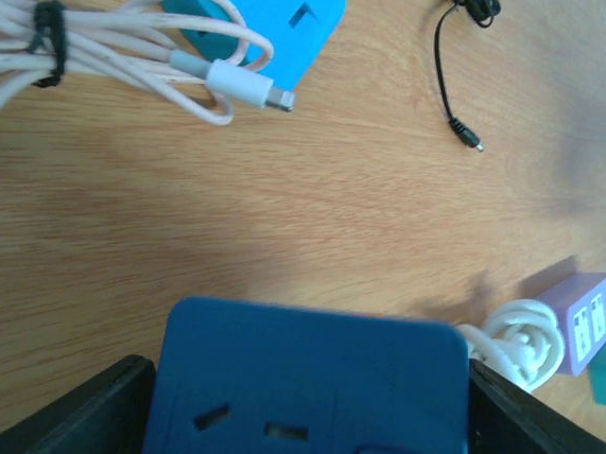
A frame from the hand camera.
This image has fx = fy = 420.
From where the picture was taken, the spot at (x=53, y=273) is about 10.2 cm away.
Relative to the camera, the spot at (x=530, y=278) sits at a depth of 32.1 cm.
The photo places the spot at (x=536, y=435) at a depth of 6.3 cm.
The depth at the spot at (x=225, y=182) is 13.9 cm.
